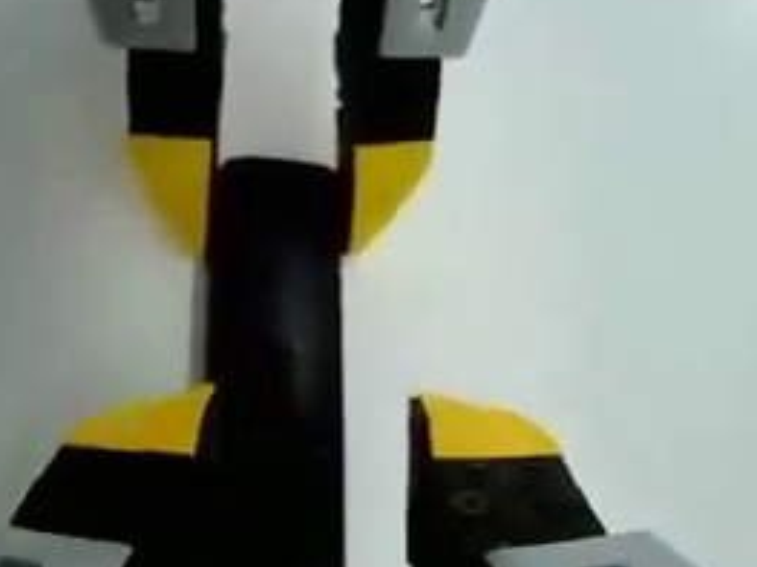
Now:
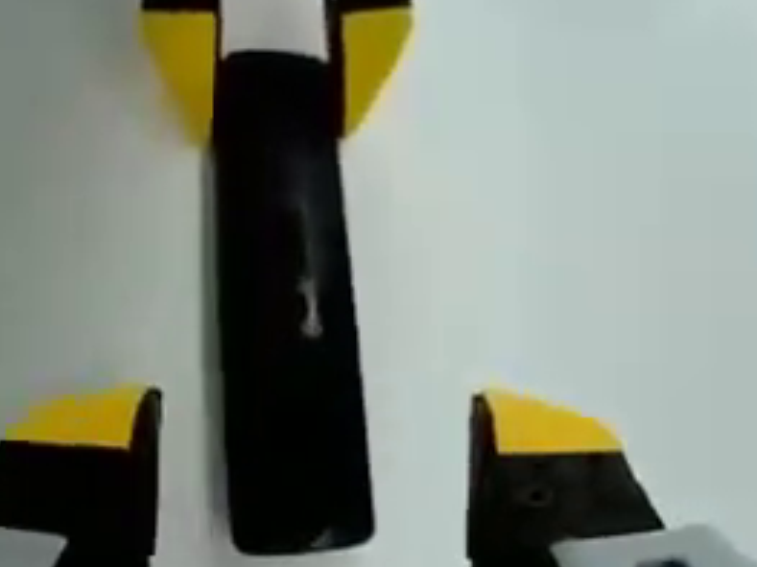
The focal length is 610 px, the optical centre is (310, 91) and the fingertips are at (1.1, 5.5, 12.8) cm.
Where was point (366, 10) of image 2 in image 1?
[383, 143]
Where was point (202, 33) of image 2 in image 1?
[196, 156]
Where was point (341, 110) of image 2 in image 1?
[347, 233]
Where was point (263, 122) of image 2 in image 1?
[260, 244]
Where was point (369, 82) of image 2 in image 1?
[381, 209]
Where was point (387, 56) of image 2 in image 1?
[402, 185]
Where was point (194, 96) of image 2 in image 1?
[186, 214]
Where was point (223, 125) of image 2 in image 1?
[217, 239]
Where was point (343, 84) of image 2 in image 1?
[352, 210]
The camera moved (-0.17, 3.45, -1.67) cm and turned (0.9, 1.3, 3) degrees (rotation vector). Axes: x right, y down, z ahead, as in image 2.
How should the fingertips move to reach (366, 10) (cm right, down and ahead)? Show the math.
In image 1: (383, 143)
Lens distortion: small
Corrected for the turn = (383, 143) rotated by (-0.9, -1.3, -3) degrees = (372, 149)
Parallax in y = 149 − 10 = 139 px
Pixels from centre = 149 − 91 = 58 px
Depth = (focal length × move down − pixels from centre × move ahead) / parallax = (610 × 3.45 − 58 × (-1.67)) / 139 = (2104.5 − (-96.86)) / 139 = 2201.36 / 139 = 15.8 cm
Right of the camera = (x − centre x) × depth / focal length = (366 − 310) × 15.8 / 610 = 1.5 cm
Down from the camera = (y − centre y) × depth / focal length = (10 − 91) × 15.8 / 610 = -2.1 cm
From the fingertips = (right, down, depth) − fingertips = (1.5, -2.1, 15.8) − (1.1, 5.5, 12.8) = (0.4, -7.6, 3.0) cm
Would closing now pinch that exact spot? no
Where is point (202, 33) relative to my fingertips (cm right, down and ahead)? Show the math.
In image 1: (196, 156)
Lens distortion: small
Corrected for the turn = (196, 156) rotated by (-0.9, -1.3, -3) degrees = (185, 172)
Parallax in y = 172 − 33 = 139 px
Pixels from centre = 172 − 91 = 81 px
Depth = (focal length × move down − pixels from centre × move ahead) / parallax = (610 × 3.45 − 81 × (-1.67)) / 139 = (2104.5 − (-135.27)) / 139 = 2239.77 / 139 = 16.1 cm
Right of the camera = (x − centre x) × depth / focal length = (202 − 310) × 16.1 / 610 = -2.9 cm
Down from the camera = (y − centre y) × depth / focal length = (33 − 91) × 16.1 / 610 = -1.5 cm
From the fingertips = (right, down, depth) − fingertips = (-2.9, -1.5, 16.1) − (1.1, 5.5, 12.8) = (-4.0, -7.0, 3.3) cm
Would closing now pinch that exact spot? no
